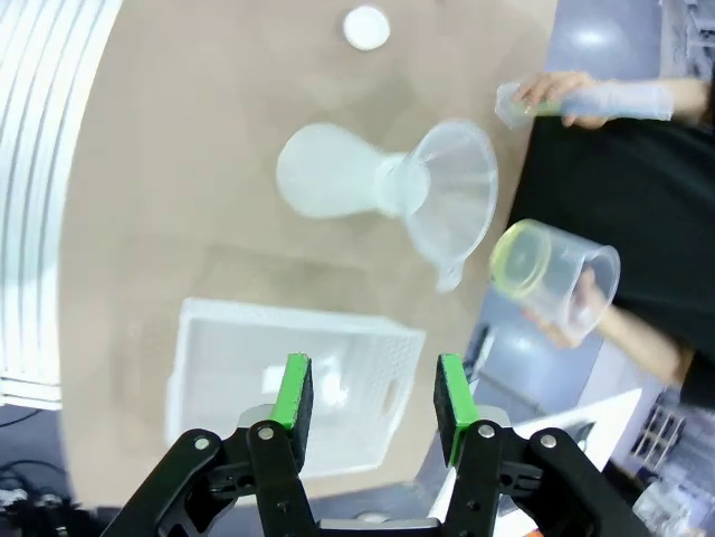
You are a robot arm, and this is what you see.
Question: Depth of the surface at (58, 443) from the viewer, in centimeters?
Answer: It's about 110.7cm away.

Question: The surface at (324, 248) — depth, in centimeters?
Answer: The camera is 47.1cm from the surface at (324, 248).

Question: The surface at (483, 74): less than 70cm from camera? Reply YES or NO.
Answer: YES

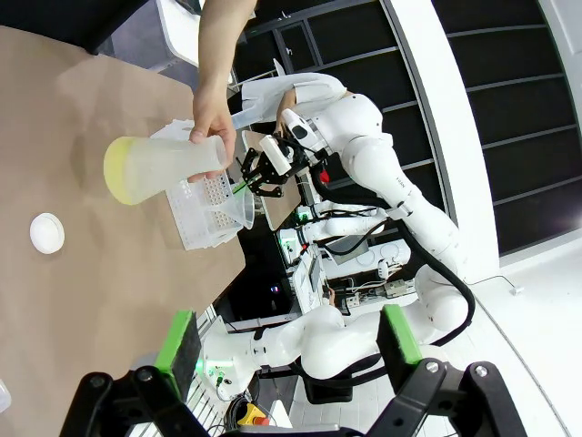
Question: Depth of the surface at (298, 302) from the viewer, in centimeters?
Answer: It's about 193.4cm away.

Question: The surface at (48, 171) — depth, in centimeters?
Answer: The camera is 37.7cm from the surface at (48, 171).

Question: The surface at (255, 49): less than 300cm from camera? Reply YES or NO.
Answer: NO

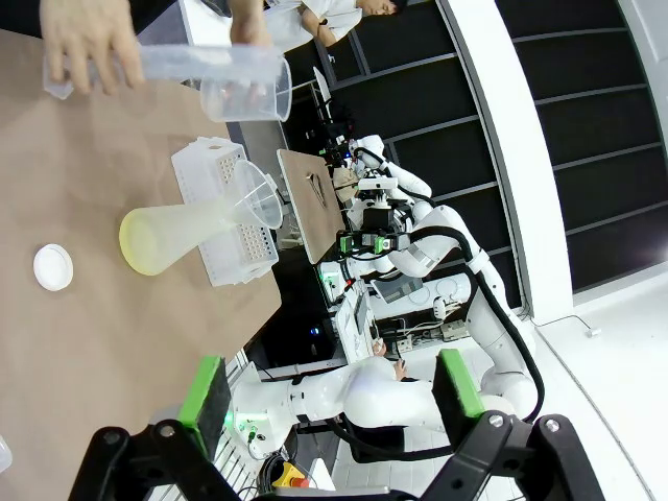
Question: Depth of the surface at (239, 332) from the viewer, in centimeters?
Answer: It's about 76.0cm away.

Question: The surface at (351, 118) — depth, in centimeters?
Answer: The camera is 408.4cm from the surface at (351, 118).

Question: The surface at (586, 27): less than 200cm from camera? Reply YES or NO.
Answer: NO

